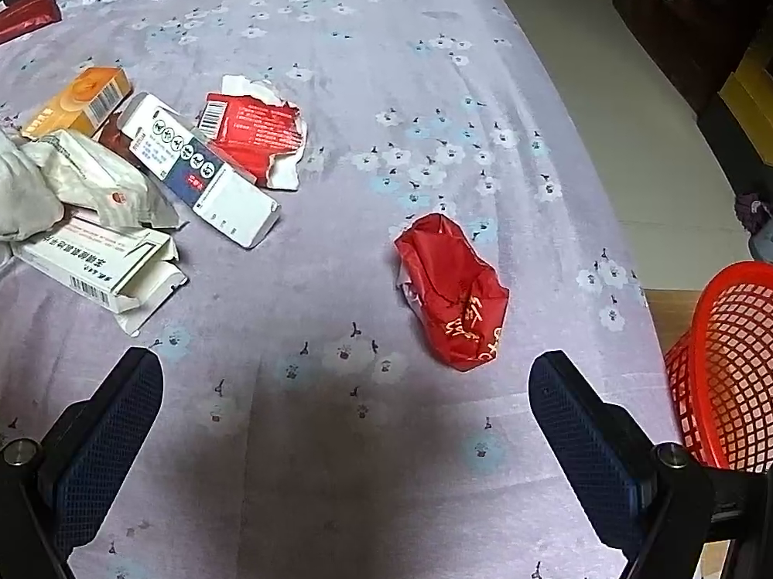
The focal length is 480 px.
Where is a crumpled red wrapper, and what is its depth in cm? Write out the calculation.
Pixel: (451, 294)
Edges: (422, 216), (487, 363)
Size in the image = √((487 − 422)² + (363 − 216)²) = 161 px
Real size ≈ 8.5 cm
Distance = focal length × real size ÷ size in the image = 480 × 8.5 ÷ 161 = 25.3 cm
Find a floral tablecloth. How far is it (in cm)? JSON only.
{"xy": [432, 57], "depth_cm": 44.4}
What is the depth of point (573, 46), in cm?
207.7
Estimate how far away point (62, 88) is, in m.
0.392
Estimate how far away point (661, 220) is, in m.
1.359
